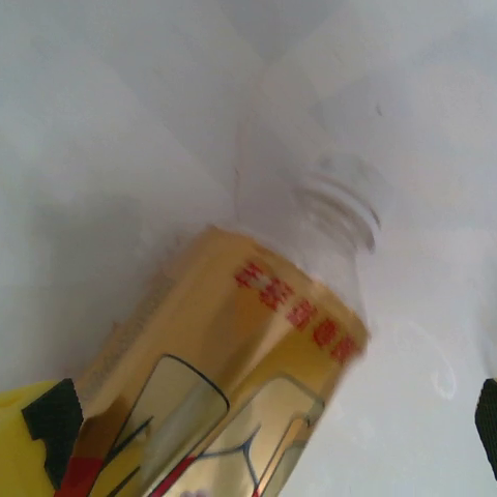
> Calculate the gripper-frame translation, excluding approach, that aligns the gripper with the gold-and-red label located at <238, 373>. Tell me briefly.
9 mm to the left and 3 mm up.
> How far past the fingertips, in the pointing direction, is the gold-and-red label located at <238, 373>? Answer in a sentence.
I'd say 5 mm.
